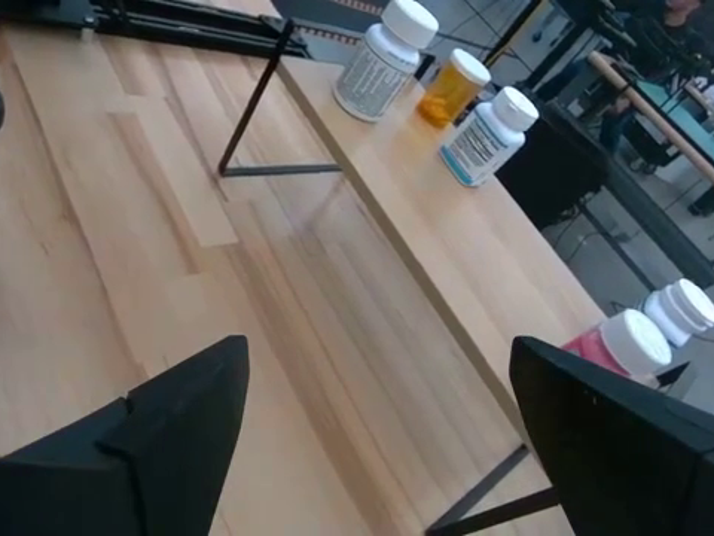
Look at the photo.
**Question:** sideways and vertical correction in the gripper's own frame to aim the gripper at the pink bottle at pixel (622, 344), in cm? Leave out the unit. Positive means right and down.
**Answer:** [15.9, 8.6]

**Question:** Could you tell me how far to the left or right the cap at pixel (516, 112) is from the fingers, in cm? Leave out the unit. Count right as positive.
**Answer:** 13.9

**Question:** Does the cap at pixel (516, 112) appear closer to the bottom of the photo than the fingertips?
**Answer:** no

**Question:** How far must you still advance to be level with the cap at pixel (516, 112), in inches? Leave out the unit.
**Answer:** 13.0

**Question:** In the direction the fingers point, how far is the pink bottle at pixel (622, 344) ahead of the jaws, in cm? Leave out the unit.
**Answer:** 15.8

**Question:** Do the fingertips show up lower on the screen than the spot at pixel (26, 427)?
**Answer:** no

